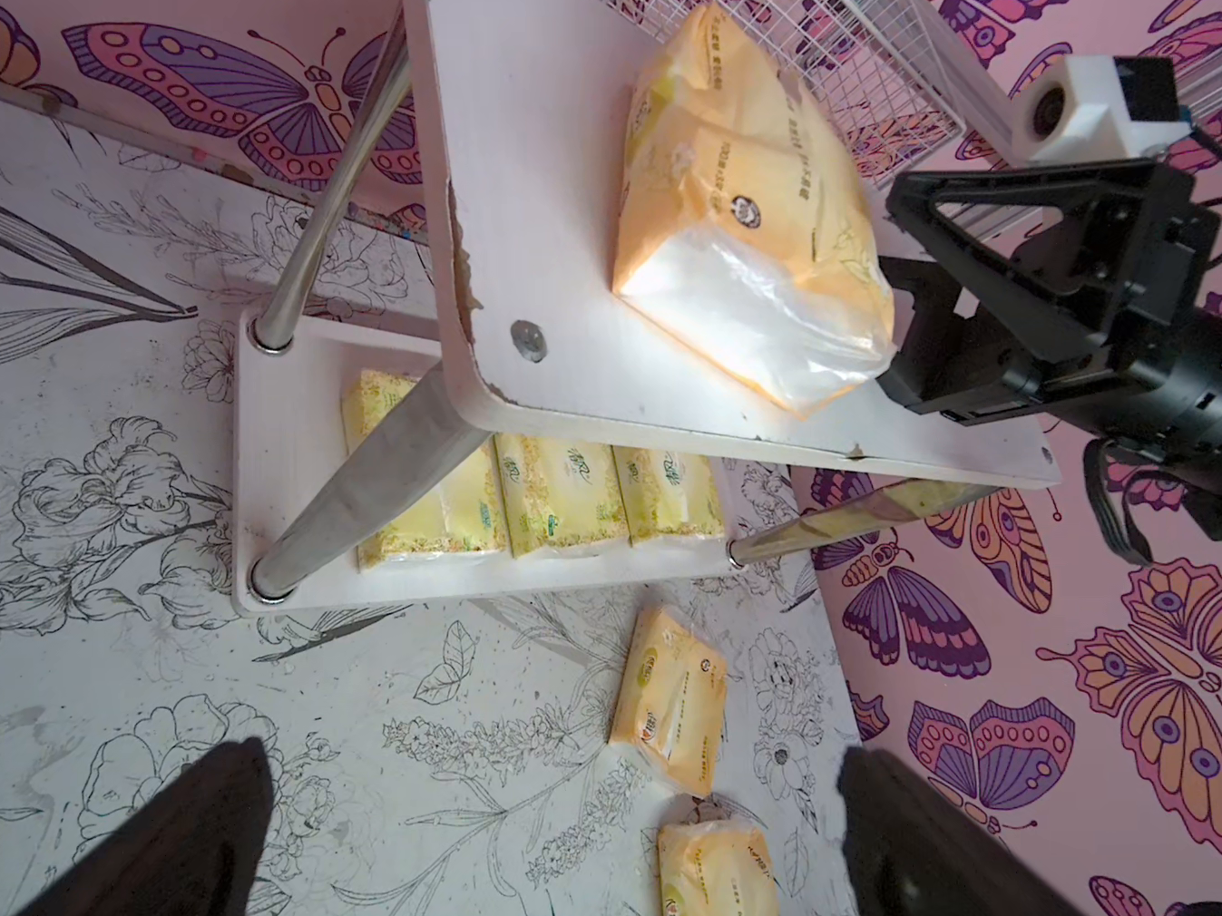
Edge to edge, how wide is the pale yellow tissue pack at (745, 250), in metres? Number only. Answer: 0.120
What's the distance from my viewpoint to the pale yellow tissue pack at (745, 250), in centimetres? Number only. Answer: 18.1
